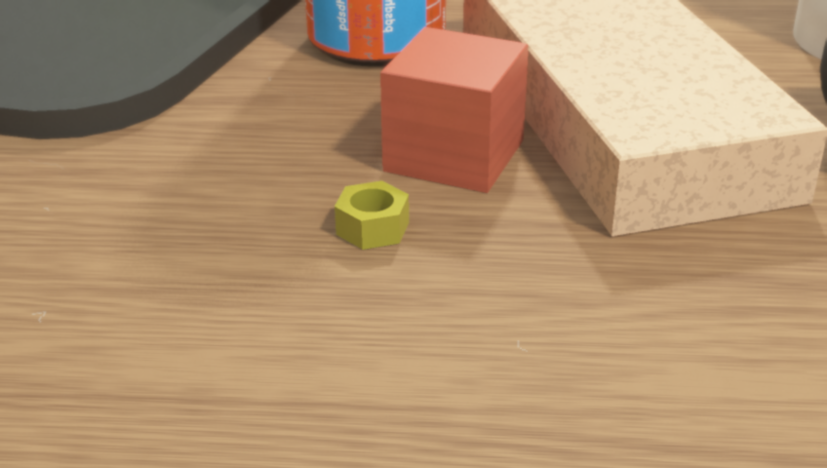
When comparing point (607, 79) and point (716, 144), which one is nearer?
point (716, 144)

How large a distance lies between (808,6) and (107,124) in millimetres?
259

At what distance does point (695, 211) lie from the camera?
342 mm

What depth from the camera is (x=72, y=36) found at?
0.450 m

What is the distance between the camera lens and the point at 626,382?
28.7 cm

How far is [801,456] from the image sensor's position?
266mm

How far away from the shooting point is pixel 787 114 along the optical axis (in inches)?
13.55

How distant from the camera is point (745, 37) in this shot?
1.485 feet

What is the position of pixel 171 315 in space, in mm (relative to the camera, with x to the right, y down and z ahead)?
(-64, 22, 310)

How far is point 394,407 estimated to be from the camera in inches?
11.03

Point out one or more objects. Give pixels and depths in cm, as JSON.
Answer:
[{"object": "block", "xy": [453, 108], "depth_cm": 34.8}]

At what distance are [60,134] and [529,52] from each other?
6.21 inches

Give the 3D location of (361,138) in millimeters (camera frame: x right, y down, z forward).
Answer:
(-17, -32, 389)

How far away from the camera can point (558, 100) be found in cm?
36.4

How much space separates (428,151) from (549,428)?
0.115 metres

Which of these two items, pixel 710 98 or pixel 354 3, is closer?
pixel 710 98

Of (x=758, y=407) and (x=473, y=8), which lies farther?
(x=473, y=8)

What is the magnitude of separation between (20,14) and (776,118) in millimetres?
297
